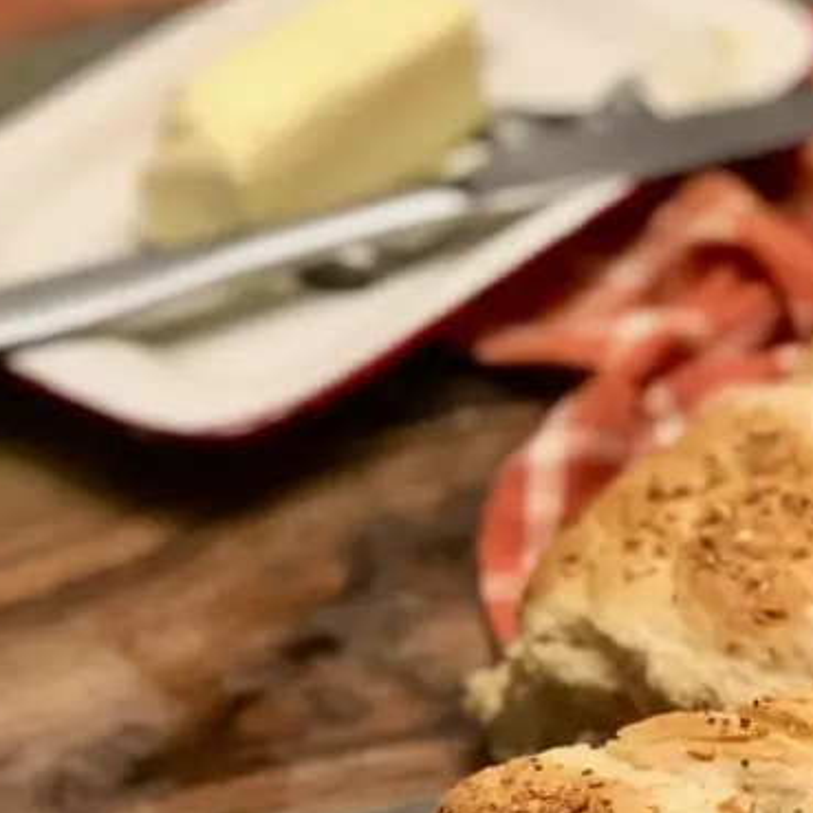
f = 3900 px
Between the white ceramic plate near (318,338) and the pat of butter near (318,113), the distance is 0.04 m.
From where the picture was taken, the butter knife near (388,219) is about 0.72 m away.
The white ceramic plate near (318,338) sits 0.71 m from the camera.
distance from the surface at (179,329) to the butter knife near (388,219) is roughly 0.04 m
